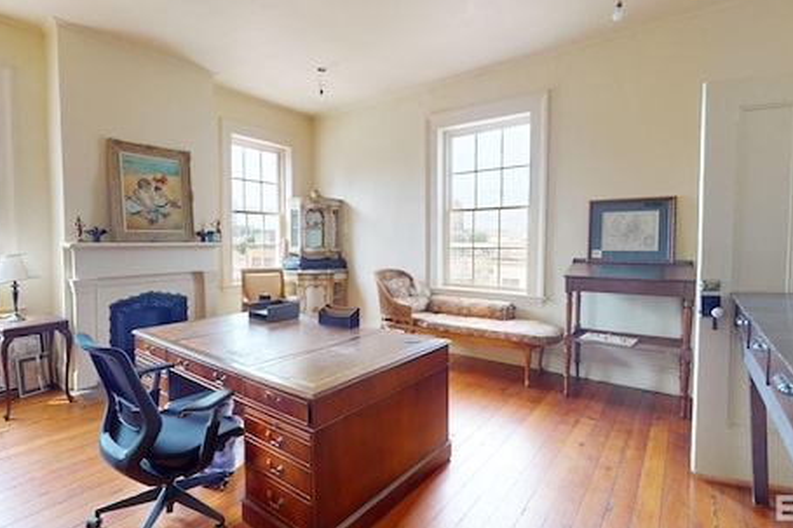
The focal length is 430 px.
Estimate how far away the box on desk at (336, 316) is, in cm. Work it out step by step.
Endpoints: (318, 314), (359, 318)
True size ≈ 24.8 cm
Size in the image = sqrt((359 - 318)^2 + (318 - 314)^2) = 41 px
Depth = focal length * true size / size in the image = 430 * 24.8 / 41 = 260.1 cm
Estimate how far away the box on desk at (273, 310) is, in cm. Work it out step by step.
Endpoints: (248, 313), (299, 309)
True size ≈ 33.0 cm
Size in the image = sqrt((299 - 248)^2 + (313 - 309)^2) = 51 px
Depth = focal length * true size / size in the image = 430 * 33.0 / 51 = 278.2 cm
